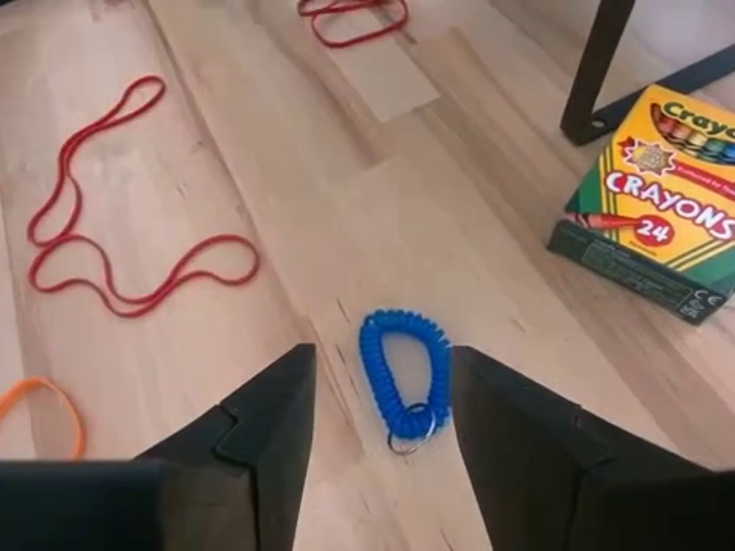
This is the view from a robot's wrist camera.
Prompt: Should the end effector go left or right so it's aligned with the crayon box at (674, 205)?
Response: right

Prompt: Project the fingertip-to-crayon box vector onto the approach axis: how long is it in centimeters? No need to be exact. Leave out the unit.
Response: 11

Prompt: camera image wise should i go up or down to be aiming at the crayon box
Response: up

